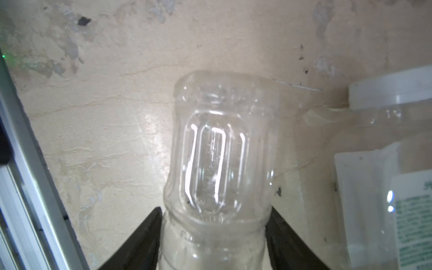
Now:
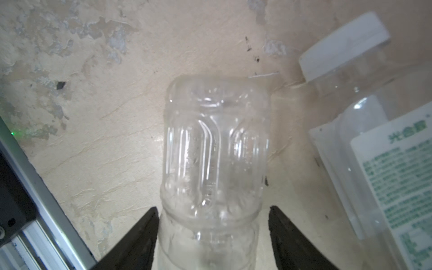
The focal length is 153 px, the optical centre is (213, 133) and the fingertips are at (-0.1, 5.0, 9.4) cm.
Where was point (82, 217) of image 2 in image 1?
[69, 177]
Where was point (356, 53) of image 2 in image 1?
[415, 98]
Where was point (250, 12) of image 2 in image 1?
[313, 22]
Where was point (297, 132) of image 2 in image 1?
[322, 153]
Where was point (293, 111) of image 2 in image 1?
[324, 131]
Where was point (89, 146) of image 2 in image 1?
[99, 100]
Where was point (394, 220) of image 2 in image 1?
[404, 259]
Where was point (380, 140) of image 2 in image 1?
[417, 183]
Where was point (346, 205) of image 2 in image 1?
[353, 233]
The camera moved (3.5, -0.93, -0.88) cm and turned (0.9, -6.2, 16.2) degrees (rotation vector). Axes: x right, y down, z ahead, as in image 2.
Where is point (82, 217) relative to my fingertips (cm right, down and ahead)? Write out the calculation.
Match in image 1: (69, 177)
Lens distortion: small
Without the rotation = (69, 177) rotated by (-0.9, 6.2, -16.2) degrees = (113, 209)
Shift in x = 113 - 82 = 31 px
Pixels from centre = 113 - 213 = -100 px
Depth = (focal length * move right - pixels from centre * move ahead) / shift = (153 * 3.5 - (-100) * (-0.88)) / 31 = (535.5 - 88) / 31 = 447.5 / 31 = 14.4 cm
Right of the camera ~ -12.4 cm
Down from the camera ~ 7.4 cm
From the fingertips = (right, down, depth) - fingertips = (-12.4, 7.4, 14.4) - (-0.1, 5.0, 9.4) = (-12.3, 2.4, 5.0) cm
Would closing now pinch that exact spot? no
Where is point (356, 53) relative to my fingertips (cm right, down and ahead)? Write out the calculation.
Match in image 1: (415, 98)
Lens distortion: small
Without the rotation = (415, 98) rotated by (-0.9, 6.2, -16.2) degrees = (444, 29)
Shift in x = 444 - 356 = 88 px
Pixels from centre = 444 - 213 = 231 px
Depth = (focal length * move right - pixels from centre * move ahead) / shift = (153 * 3.5 - 231 * (-0.88)) / 88 = (535.5 - (-203.28)) / 88 = 738.78 / 88 = 8.4 cm
Right of the camera ~ 7.9 cm
Down from the camera ~ -4.1 cm
From the fingertips = (right, down, depth) - fingertips = (7.9, -4.1, 8.4) - (-0.1, 5.0, 9.4) = (8.0, -9.1, -1.0) cm
Would closing now pinch that exact spot? no
